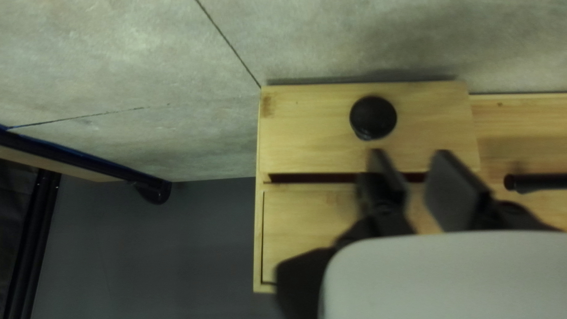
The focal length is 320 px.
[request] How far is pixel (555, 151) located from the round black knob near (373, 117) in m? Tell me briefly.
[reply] About 0.157 metres, straight-line.
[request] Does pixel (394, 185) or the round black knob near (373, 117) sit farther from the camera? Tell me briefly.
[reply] Looks like the round black knob near (373, 117).
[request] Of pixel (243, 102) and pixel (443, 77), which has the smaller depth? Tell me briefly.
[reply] Pixel (443, 77) is closer to the camera.
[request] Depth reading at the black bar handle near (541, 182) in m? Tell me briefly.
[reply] Maybe 0.226 metres.
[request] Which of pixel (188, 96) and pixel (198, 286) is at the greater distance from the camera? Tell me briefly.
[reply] Pixel (198, 286) is the more distant one.
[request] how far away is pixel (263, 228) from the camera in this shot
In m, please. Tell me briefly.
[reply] It's roughly 0.233 metres from the lens.
